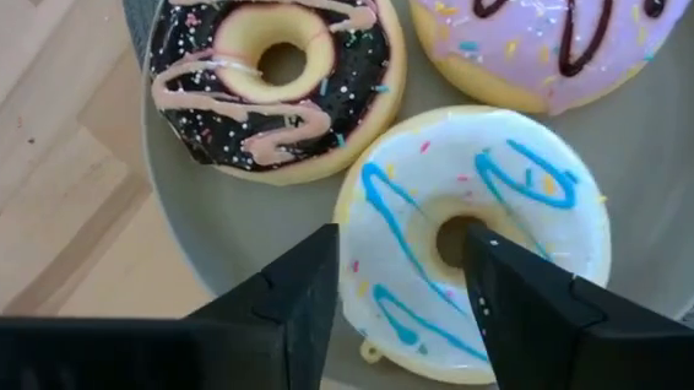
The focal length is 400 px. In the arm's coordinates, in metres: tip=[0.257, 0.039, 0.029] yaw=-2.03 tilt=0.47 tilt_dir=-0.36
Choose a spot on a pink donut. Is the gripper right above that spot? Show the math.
Pink donut: pixel (533, 52)
Where the gripper would land: (389, 243)
Gap right in the picture ≈ 0.044 m
Gap up in the picture ≈ 0.055 m
Picture right, in the arm's axes = (cos(yaw), sin(yaw)) = (cos(-2.03), sin(-2.03)) = (-0.443, -0.896)
Picture up, in the arm's axes = (-sin(yaw), cos(yaw)) = (0.896, -0.443)
Move = gap right × picture right + gap up × picture up = 0.044 × (-0.443, -0.896) + 0.055 × (0.896, -0.443) = (0.030, -0.064) m
New position = tip + move = (0.257, 0.039) + (0.030, -0.064) = (0.287, -0.025) m
Length of the move = √(0.030² + (-0.064)²) = 0.071 m
Lined up (within 0.02 m)? 0.071 ≥ 0.02, so no
